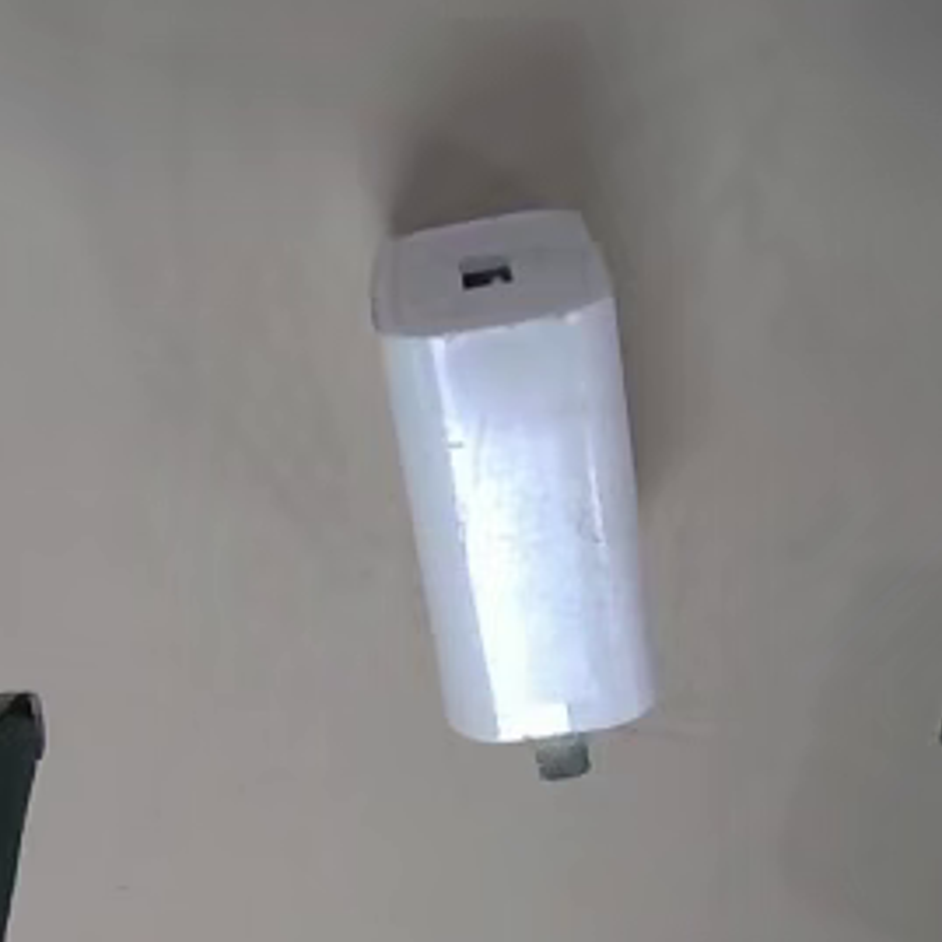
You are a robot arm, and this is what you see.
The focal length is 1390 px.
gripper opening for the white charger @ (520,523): 21 mm.
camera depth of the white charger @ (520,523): 134 mm.
